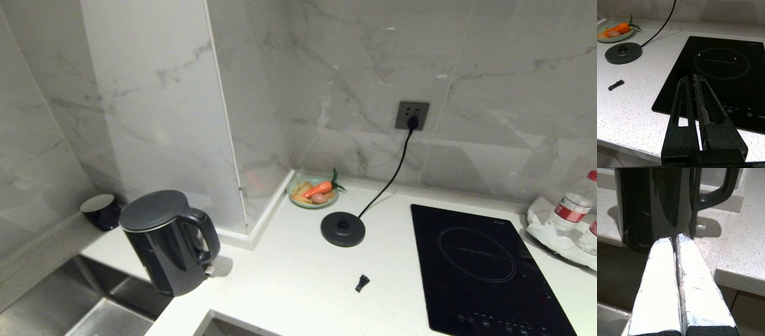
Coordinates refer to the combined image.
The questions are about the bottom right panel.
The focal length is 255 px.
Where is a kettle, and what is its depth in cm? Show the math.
Location: (653, 181)
Opposite edges: (615, 184), (735, 184)
Span in pixels = 735 - 615 = 120 px
Actual span ~ 18.4 cm
Distance from the camera = focal length * actual span / span in pixels = 255 * 18.4 / 120 = 39.1 cm
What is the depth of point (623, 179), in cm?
37.5
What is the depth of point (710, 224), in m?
0.514
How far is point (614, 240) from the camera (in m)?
0.487
